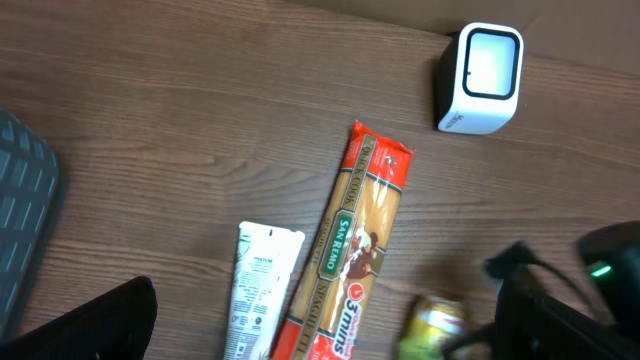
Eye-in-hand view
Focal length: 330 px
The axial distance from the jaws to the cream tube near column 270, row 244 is two hundred thirty millimetres.
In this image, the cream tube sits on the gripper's left.
